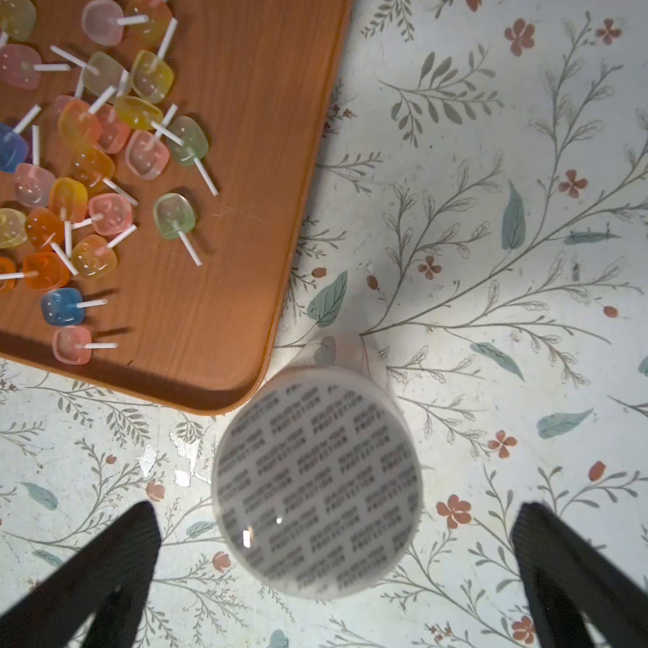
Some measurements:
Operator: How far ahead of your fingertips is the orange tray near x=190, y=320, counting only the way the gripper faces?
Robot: 12.6 cm
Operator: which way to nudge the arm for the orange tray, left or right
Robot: Left
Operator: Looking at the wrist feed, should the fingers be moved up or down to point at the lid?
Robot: Up
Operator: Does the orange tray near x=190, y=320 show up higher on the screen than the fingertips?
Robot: Yes
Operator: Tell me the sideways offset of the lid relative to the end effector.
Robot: 0.7 cm to the left
